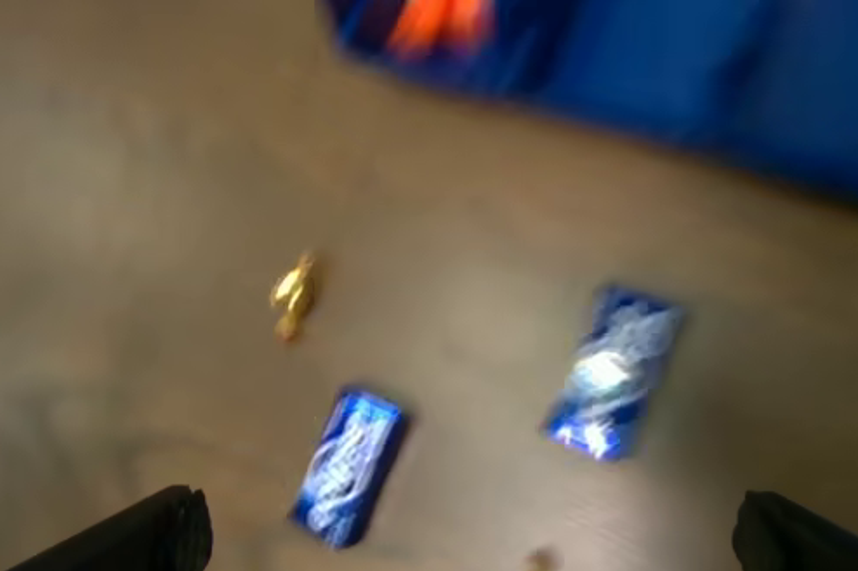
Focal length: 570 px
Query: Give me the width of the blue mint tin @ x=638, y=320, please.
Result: I'd put it at 3.5 cm.
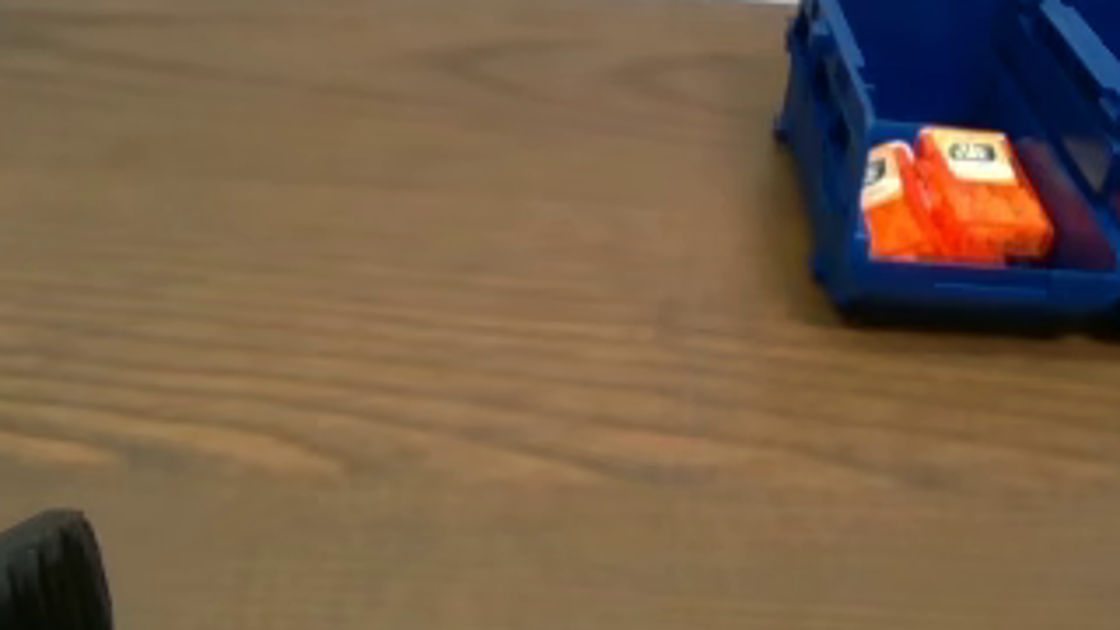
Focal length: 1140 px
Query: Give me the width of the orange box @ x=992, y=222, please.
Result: I'd put it at 4.0 cm.
